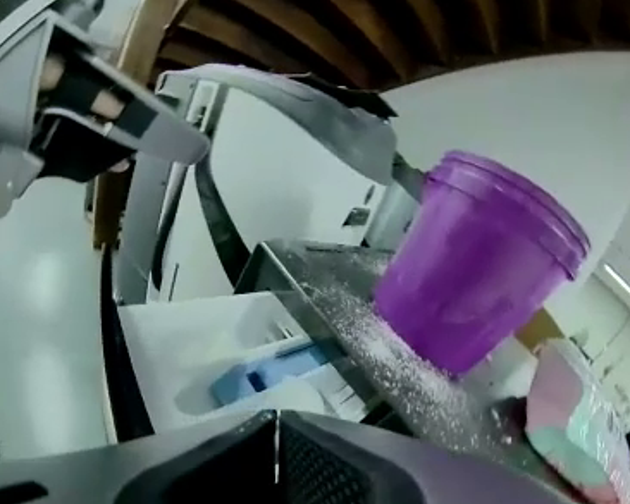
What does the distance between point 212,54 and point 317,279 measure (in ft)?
5.597

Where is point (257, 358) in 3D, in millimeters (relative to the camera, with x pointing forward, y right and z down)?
(206, -48, 91)

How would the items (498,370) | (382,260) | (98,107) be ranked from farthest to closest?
(382,260)
(498,370)
(98,107)

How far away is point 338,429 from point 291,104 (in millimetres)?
505

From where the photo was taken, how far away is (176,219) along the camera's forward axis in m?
0.568

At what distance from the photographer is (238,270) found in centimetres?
52.6

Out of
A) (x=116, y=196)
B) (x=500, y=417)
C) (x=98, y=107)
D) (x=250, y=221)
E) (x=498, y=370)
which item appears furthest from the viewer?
(x=116, y=196)

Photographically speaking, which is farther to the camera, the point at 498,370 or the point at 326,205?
the point at 326,205

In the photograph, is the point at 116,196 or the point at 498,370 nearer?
the point at 498,370

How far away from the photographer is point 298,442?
81mm

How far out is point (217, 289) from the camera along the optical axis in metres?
0.546

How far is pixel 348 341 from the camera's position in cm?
18.2

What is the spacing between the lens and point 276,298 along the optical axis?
263 mm

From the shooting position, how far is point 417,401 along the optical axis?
0.158 metres

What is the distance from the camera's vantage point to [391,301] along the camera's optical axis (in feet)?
0.803

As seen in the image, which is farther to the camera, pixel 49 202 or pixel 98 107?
pixel 49 202

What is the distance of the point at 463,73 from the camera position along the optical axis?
1277 mm

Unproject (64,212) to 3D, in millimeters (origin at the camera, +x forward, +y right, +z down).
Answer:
(1373, -1770, -344)

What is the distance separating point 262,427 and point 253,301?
0.175 m

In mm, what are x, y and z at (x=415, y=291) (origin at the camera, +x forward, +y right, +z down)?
(226, 90, 34)

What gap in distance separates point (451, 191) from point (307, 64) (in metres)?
1.738

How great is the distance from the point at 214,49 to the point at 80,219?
1.443 m

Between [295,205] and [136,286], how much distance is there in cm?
61.6
